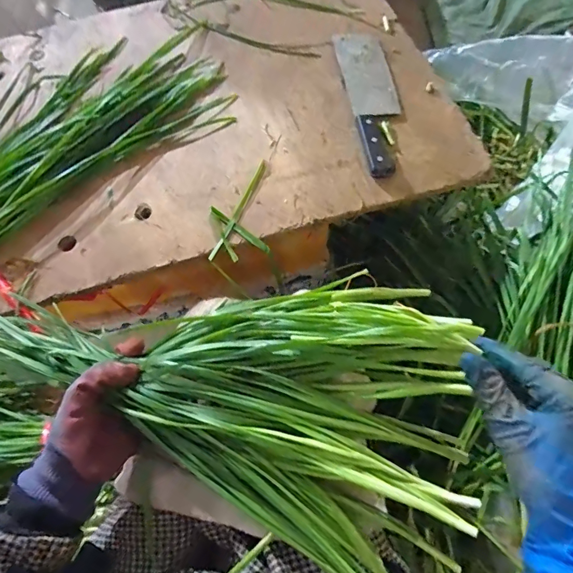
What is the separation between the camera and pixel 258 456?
33.3cm

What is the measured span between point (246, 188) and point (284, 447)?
32.2cm

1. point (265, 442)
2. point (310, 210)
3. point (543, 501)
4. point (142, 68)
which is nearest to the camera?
point (543, 501)

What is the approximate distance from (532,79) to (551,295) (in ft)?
1.54

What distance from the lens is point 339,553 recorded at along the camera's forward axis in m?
0.31

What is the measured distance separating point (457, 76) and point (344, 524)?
0.76 m

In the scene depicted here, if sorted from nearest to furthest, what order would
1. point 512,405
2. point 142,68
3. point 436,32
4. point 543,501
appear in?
point 543,501 → point 512,405 → point 142,68 → point 436,32

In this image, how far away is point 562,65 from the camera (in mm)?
666

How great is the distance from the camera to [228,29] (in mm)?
642

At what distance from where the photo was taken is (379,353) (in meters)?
0.34

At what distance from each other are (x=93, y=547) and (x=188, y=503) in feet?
0.36

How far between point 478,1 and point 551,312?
125.6 cm

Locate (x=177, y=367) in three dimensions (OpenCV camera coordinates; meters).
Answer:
(-0.098, 0.072, 0.355)

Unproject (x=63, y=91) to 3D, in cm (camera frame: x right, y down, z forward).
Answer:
(-32.9, -28.7, 58.3)

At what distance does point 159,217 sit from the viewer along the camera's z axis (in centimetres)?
49.0

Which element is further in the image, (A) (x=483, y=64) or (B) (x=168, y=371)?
(A) (x=483, y=64)

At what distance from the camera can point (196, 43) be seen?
626 mm

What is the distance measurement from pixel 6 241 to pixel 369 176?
17.82 inches

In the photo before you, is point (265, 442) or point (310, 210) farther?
point (310, 210)

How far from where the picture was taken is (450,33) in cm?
117.2

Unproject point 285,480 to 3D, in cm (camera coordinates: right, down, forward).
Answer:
(-0.1, 16.0, 32.7)

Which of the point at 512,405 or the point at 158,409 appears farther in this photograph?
the point at 158,409

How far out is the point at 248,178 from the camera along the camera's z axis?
1.691 feet
